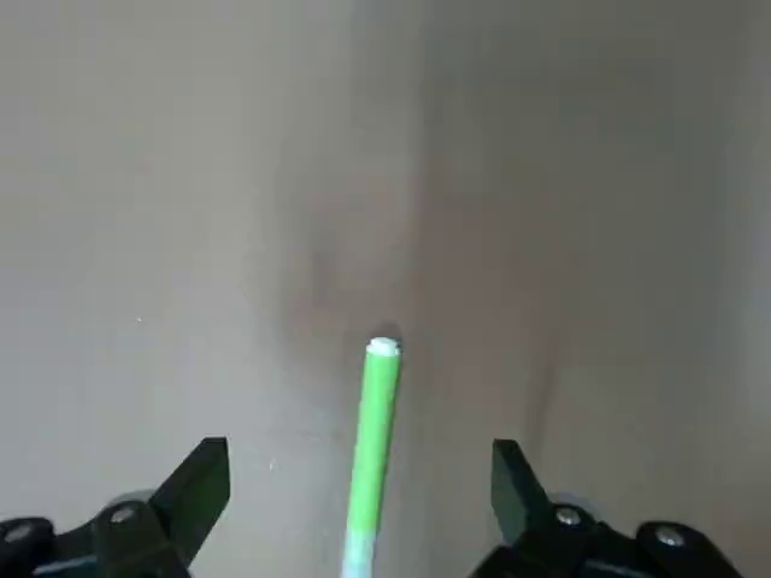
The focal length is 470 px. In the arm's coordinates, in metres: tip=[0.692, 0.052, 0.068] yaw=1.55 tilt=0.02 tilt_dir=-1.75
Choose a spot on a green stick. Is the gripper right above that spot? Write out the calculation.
Green stick: pixel (374, 444)
Going straight down, the gripper lands at: (371, 404)
Error right in the image ≈ 0.001 m
Error up in the image ≈ -0.019 m
Image right, in the arm's axes = (cos(yaw), sin(yaw)) = (cos(1.55), sin(1.55)) = (0.021, 1.000)
Image up, in the arm's axes = (-sin(yaw), cos(yaw)) = (-1.000, 0.021)
Move = error right * image right + error up * image up = 0.001 * (0.021, 1.000) + (-0.019) * (-1.000, 0.021) = (0.019, 0.001) m
Goal = tip + move = (0.692, 0.052) + (0.019, 0.001) = (0.711, 0.053) m
Distance to move = sqrt(0.019^2 + 0.001^2) = 0.019 m
Lined up (within 0.02 m)? 0.019 < 0.02, so yes
